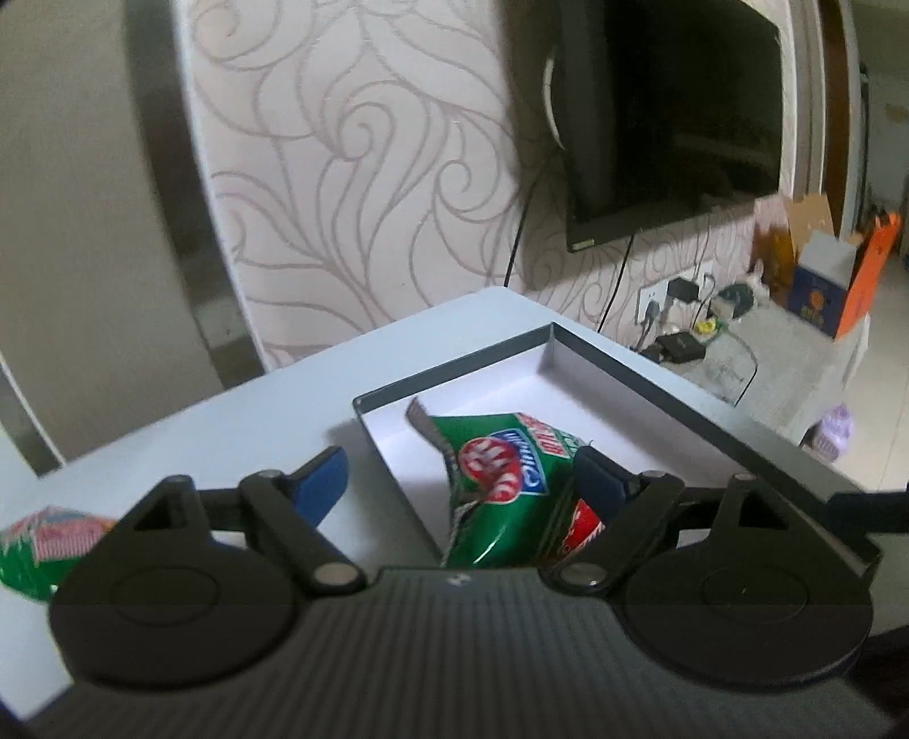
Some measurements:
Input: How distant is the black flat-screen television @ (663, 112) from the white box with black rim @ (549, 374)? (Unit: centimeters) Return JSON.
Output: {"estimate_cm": 55.2}
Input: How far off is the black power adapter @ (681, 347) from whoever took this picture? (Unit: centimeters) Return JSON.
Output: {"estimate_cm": 92.3}
